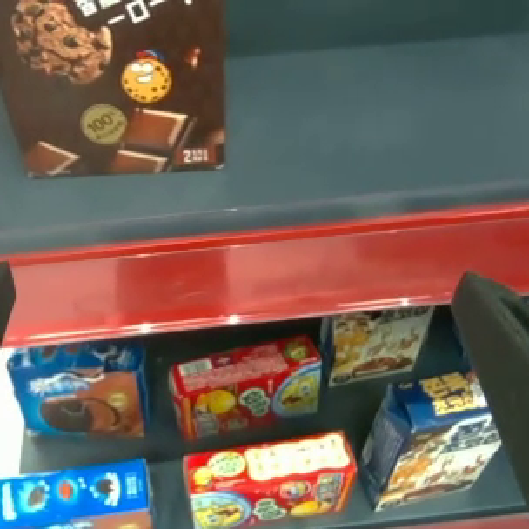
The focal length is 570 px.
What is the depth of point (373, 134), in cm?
27.0
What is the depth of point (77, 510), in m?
0.472
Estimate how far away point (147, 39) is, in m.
0.205
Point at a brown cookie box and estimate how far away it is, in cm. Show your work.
Pixel: (108, 63)
Endpoints: (0, 88), (223, 88)
Span in pixels = 223 - 0 = 223 px
Real span ≈ 8.6 cm
Depth = focal length * real span / span in pixels = 570 * 8.6 / 223 = 22.0 cm
